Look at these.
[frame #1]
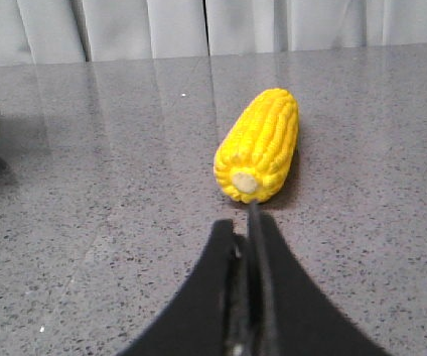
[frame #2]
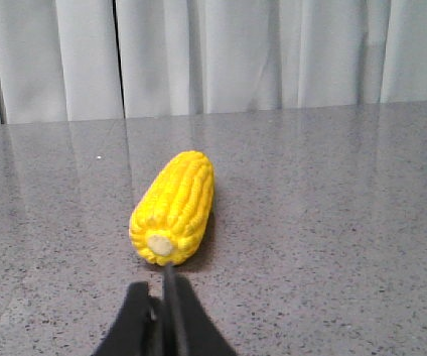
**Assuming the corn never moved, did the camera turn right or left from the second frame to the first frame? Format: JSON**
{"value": "left"}

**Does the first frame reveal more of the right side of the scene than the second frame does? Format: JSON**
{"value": "no"}

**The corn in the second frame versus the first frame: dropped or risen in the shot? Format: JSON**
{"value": "dropped"}

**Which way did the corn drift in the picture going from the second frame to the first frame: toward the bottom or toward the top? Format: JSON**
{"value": "toward the top"}

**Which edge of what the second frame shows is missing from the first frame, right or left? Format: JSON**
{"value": "right"}

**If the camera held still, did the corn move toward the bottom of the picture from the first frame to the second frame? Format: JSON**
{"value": "yes"}

